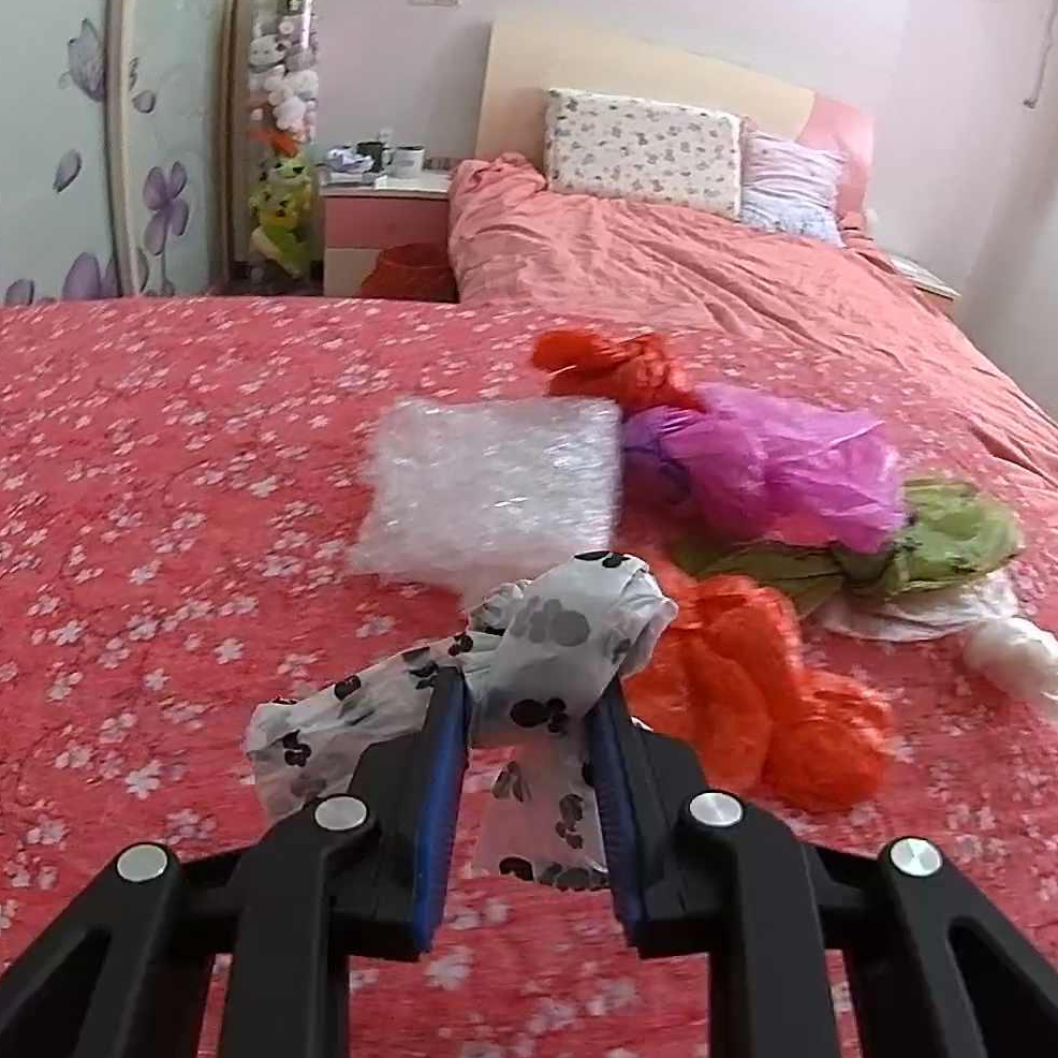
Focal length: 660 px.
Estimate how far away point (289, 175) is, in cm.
184.2
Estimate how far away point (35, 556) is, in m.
0.219
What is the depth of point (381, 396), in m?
0.345
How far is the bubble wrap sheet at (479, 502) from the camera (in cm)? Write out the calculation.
Actual size ≈ 9.4 cm
Edges: (370, 502), (618, 502)
Apparent size = 618 − 370 = 248 px
Depth = focal length × actual size / apparent size = 660 × 9.4 / 248 = 25.0 cm
